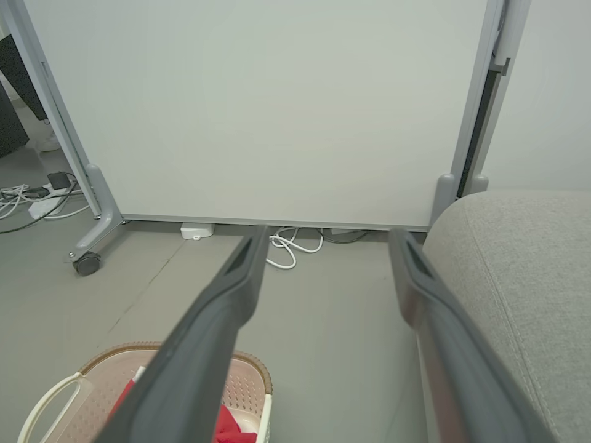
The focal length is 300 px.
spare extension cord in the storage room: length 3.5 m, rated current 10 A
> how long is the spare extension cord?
The spare extension cord is 3.5 m long.
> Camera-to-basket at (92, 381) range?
18.3in
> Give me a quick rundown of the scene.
Indoor view of a grey floor with a large white panel on a wheeled frame standing across the back. There's a basket at the lower left, a grey upholstered piece on the right, and some loose cables on the floor. The gripper's two fingers reach in from the bottom.
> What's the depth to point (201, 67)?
26.3in
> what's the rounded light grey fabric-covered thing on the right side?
It looks like part of an upholstered seat, such as a sofa or ottoman.
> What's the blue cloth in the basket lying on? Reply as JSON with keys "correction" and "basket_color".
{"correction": "the cloth in the basket is red, not blue", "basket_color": "pinkish beige with a tan rim"}
